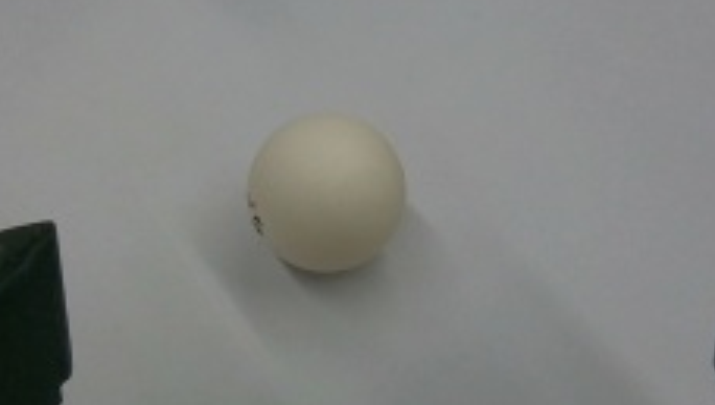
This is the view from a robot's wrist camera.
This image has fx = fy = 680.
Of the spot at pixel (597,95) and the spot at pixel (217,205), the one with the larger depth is the spot at pixel (597,95).
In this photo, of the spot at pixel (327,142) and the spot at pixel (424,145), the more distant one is the spot at pixel (424,145).
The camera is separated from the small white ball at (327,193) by 15.9 cm.
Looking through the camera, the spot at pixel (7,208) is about 18.2 cm away.
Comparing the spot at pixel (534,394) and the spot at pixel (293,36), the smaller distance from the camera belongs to the spot at pixel (534,394).
